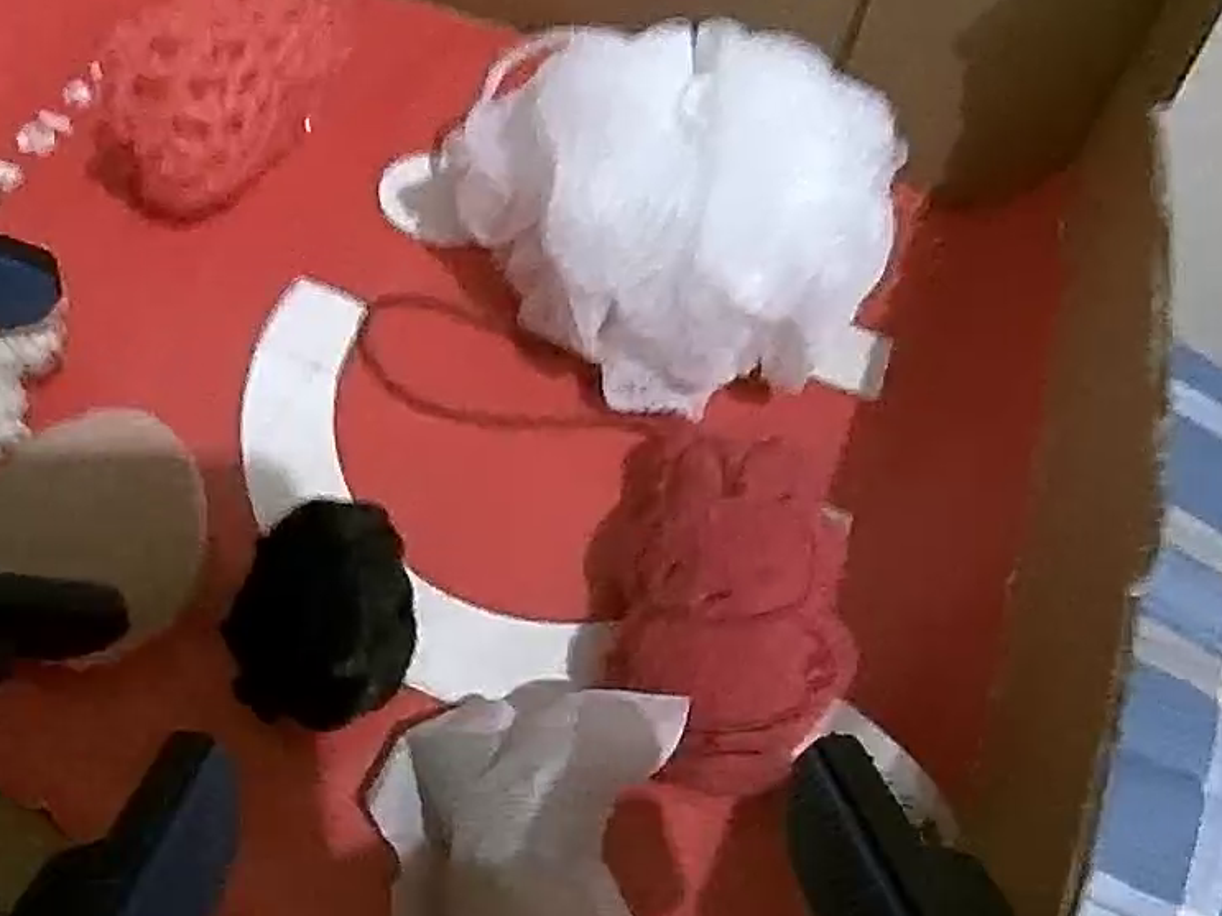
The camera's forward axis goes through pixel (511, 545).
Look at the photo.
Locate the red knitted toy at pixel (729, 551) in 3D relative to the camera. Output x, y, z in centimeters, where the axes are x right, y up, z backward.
(3.8, -1.1, -17.3)
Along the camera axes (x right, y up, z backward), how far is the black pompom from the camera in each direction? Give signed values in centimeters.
(-3.1, -2.2, -16.2)
